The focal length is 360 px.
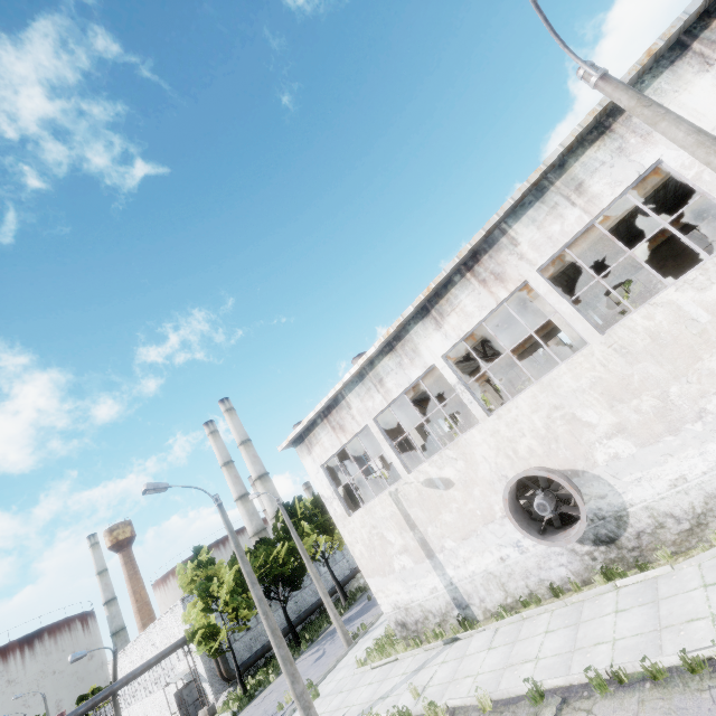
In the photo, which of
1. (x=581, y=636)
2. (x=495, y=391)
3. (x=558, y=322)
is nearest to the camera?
(x=581, y=636)

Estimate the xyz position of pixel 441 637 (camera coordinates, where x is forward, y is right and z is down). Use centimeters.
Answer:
(1334, 310, 1040)

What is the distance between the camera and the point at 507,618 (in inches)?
448

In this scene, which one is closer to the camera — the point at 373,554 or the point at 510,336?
the point at 373,554

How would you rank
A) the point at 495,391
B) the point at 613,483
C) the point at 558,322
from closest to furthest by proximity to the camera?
the point at 613,483, the point at 558,322, the point at 495,391

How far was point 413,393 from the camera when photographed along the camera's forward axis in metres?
17.0

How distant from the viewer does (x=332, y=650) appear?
2105cm

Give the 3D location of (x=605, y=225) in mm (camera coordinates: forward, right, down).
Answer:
(12070, 8355, -4470)

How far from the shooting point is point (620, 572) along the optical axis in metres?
9.68

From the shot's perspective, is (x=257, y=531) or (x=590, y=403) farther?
(x=257, y=531)

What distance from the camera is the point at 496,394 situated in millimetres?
26828

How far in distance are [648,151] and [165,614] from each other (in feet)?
143

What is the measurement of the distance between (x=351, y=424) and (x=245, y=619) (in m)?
19.7

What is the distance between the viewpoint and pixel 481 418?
12141 millimetres

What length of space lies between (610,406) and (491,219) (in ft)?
21.1

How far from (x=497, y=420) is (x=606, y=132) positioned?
8.64m

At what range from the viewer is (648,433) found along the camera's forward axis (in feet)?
30.9

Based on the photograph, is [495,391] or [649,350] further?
[495,391]

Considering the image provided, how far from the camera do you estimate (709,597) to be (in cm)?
730

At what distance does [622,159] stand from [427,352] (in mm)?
7683

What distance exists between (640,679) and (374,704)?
361 inches

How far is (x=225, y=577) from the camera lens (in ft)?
89.2

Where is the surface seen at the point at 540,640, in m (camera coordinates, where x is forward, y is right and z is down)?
(9.49, 4.85, 7.49)
